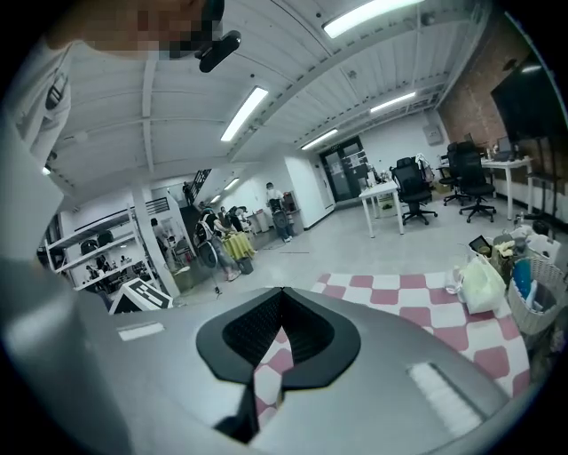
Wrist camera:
How far is the surface at (x=287, y=257) away from the surface at (x=276, y=211)?
Answer: 1.3 m
What depth does the camera see the surface at (x=314, y=166) at?
Answer: 4.9 m
If you measured straight from the surface at (x=233, y=291) to the surface at (x=314, y=166) with a ruler, what would you get?
Answer: 4.9 m
So is the surface at (x=376, y=190) further from the camera than 4.6 m, would you say?
Answer: no
Please tell me the depth of the surface at (x=347, y=231) as seen from the camera.
Answer: 2.8 m
how far away is the surface at (x=287, y=257) from the camera in this shot
Answer: 2.6 m
